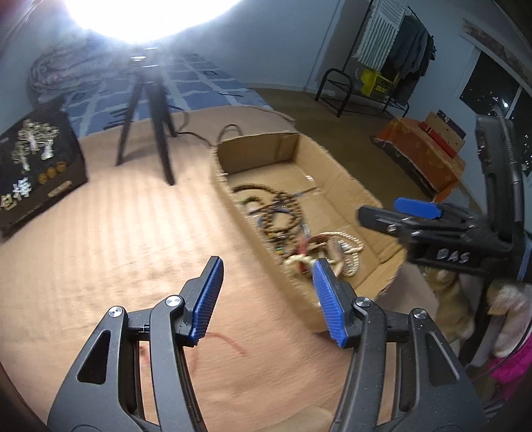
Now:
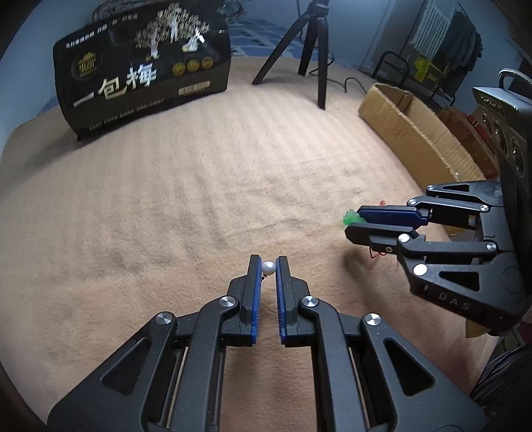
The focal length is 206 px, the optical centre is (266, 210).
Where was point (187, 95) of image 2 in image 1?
[57, 195]
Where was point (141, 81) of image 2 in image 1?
[23, 194]
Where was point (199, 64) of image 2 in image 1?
[55, 169]
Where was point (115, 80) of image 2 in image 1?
[8, 195]
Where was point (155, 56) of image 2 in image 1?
[27, 169]
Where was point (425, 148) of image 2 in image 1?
[253, 233]
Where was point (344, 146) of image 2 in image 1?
[166, 238]
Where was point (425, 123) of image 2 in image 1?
[316, 166]
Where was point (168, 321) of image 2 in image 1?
on the gripper
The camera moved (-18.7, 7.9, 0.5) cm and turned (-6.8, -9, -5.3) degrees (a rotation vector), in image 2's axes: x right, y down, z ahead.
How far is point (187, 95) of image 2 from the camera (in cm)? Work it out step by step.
In image 1: (57, 195)
Lens distortion: too large to triangulate
Depth ≈ 23.4 cm
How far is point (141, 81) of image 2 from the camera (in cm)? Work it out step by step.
In image 1: (23, 194)
Lens distortion: too large to triangulate
Depth ≈ 17.7 cm
